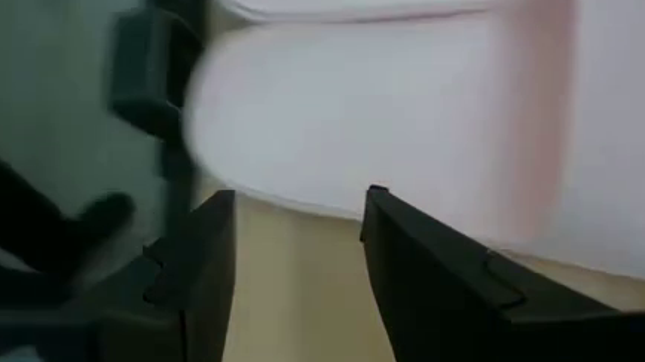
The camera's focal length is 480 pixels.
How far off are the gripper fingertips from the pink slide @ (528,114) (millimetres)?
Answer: The fingertips are 105 mm from the pink slide @ (528,114).
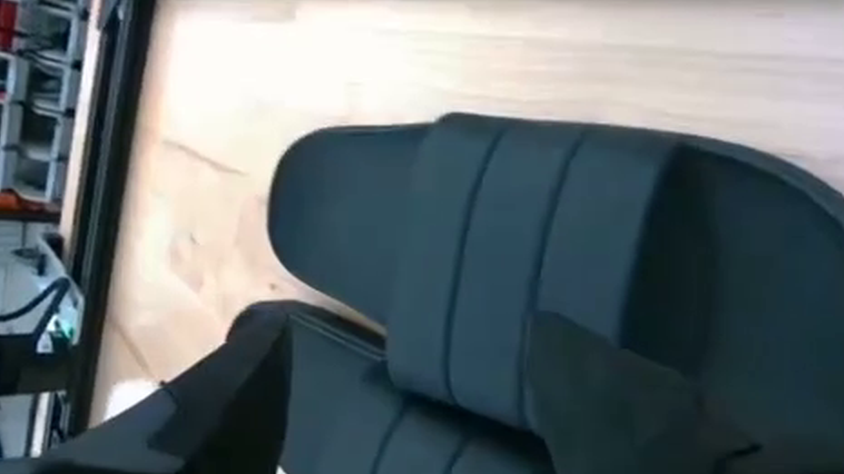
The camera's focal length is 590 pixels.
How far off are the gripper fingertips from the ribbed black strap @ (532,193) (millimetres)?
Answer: The fingertips are 70 mm from the ribbed black strap @ (532,193).
